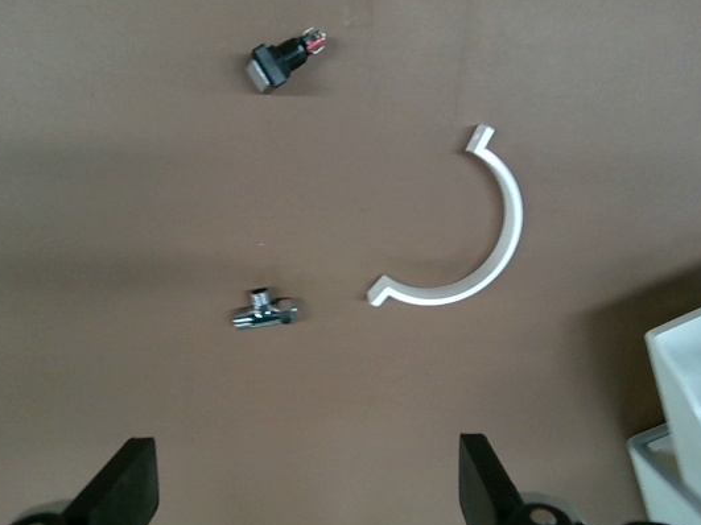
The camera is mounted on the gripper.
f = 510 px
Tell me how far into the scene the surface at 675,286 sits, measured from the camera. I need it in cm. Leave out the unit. 54.2
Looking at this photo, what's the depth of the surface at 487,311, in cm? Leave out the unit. 53.0
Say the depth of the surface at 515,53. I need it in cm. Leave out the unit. 45.0
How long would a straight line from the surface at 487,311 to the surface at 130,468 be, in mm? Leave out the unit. 445
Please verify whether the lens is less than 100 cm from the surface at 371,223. yes
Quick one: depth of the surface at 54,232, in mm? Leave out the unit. 461
